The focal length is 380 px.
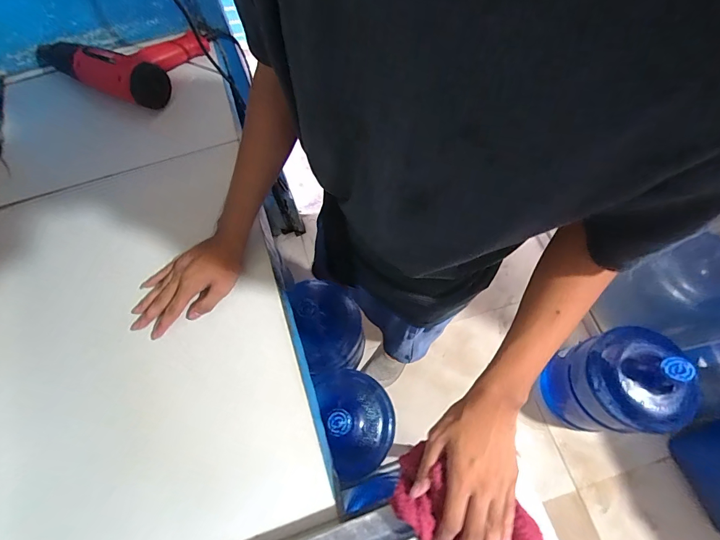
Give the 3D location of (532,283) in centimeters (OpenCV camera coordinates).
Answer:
(18.4, 1.5, 40.1)

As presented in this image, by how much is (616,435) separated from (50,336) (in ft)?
4.762

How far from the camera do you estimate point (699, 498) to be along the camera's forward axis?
1.126m

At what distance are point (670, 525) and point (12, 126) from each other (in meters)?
1.837

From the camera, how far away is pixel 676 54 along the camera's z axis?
14.7cm

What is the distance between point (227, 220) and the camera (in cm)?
50.7

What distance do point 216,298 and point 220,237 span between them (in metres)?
0.082

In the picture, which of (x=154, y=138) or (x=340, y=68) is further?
(x=154, y=138)

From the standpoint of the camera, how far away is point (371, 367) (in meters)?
1.230

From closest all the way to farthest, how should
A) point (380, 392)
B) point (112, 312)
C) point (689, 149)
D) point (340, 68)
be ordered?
1. point (689, 149)
2. point (340, 68)
3. point (112, 312)
4. point (380, 392)

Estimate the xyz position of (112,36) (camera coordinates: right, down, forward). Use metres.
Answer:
(-0.455, -0.429, 0.693)

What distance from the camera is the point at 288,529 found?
0.418 m

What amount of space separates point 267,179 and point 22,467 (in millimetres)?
489

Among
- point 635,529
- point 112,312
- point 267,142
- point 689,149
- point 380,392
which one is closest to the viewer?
point 689,149

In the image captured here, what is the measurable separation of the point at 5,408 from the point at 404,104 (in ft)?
2.012

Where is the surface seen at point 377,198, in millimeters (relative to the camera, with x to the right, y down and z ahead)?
(16, -68, 356)

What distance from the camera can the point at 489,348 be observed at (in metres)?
1.289

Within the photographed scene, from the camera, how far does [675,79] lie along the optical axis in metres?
0.151

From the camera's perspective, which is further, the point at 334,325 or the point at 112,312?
the point at 334,325

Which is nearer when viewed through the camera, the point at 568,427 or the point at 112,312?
the point at 112,312

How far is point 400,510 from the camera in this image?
0.370m

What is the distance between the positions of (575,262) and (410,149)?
0.707 ft

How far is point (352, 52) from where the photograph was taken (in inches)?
10.06
